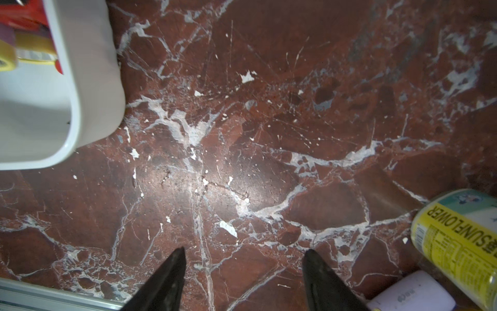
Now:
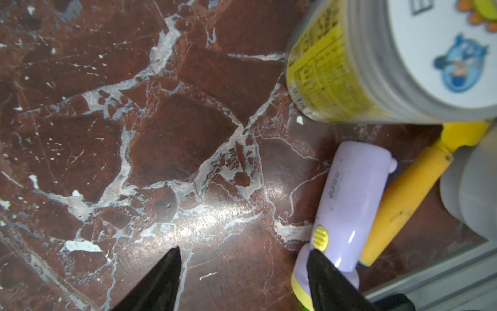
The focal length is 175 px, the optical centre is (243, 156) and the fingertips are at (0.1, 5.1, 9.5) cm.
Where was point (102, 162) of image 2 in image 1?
[274, 193]
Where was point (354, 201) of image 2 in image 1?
out of view
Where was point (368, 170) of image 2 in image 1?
[437, 306]
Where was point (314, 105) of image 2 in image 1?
[431, 252]
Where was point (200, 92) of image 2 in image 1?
[359, 191]
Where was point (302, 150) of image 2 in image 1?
[392, 257]
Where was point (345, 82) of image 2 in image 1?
[477, 281]
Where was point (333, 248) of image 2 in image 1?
out of view
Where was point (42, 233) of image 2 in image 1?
[213, 209]
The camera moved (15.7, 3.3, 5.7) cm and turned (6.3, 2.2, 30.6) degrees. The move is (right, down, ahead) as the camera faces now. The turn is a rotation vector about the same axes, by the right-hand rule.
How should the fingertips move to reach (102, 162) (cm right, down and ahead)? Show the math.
Match in image 1: (274, 193)
Lens distortion: small
Corrected for the turn = (274, 193) rotated by (-6.3, -2.2, -30.6) degrees = (288, 193)
Parallax in x = 288 - 102 = 186 px
Pixels from centre = 288 - 243 = 45 px
Depth = (focal length * move right - pixels from centre * move ahead) / parallax = (175 * 15.7 - 45 * 5.7) / 186 = (2747.5 - 256.5) / 186 = 2491 / 186 = 13.4 cm
Right of the camera = (x - centre x) * depth / focal length = (102 - 243) * 13.4 / 175 = -10.8 cm
Down from the camera = (y - centre y) * depth / focal length = (162 - 156) * 13.4 / 175 = 0.5 cm
From the fingertips = (right, down, depth) - fingertips = (-10.8, 0.5, 13.4) - (0.1, 5.1, 9.5) = (-10.9, -4.6, 3.9) cm
Between the fingers? no
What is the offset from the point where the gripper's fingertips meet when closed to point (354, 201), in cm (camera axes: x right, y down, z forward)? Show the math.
Match in image 1: out of view, so can't triangulate
Depth ≈ 12.3 cm
Right of the camera ≈ 7.9 cm
Down from the camera ≈ 3.0 cm
From the fingertips = (right, down, depth) - fingertips = (7.9, 3.0, 12.3) - (0.1, 5.1, 9.5) = (7.8, -2.1, 2.8) cm
Between the fingers? no
